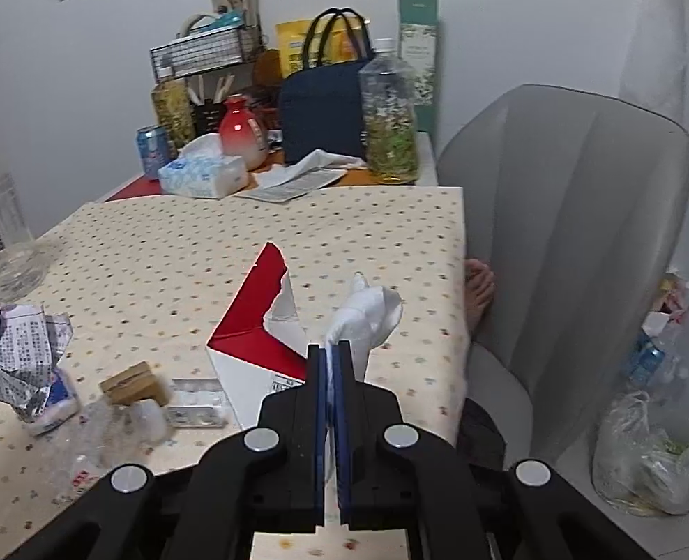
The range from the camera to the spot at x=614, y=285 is 17 in.
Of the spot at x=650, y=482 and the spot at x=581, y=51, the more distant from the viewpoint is the spot at x=581, y=51.
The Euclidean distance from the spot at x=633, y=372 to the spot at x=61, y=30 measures 77 in.
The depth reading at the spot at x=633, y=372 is 34 in.
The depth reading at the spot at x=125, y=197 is 30 in.
